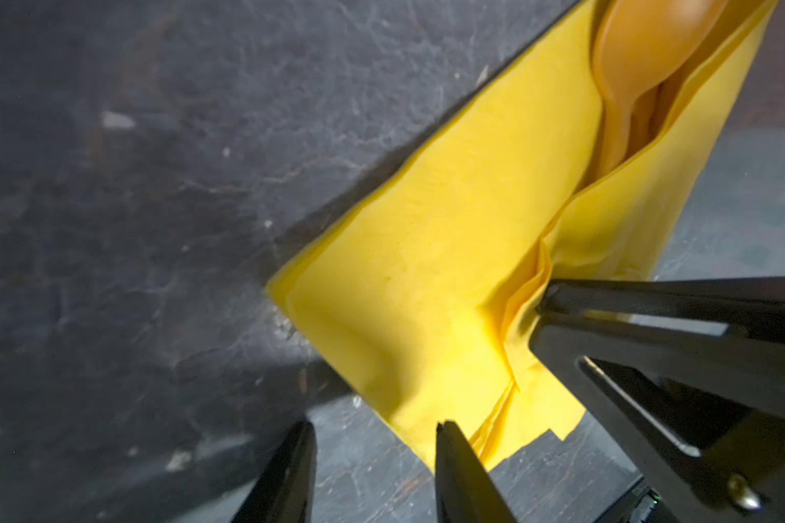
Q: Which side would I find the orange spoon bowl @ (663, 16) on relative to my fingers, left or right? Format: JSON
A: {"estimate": "right"}
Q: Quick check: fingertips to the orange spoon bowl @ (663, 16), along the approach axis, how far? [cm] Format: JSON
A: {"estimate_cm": 6.0}
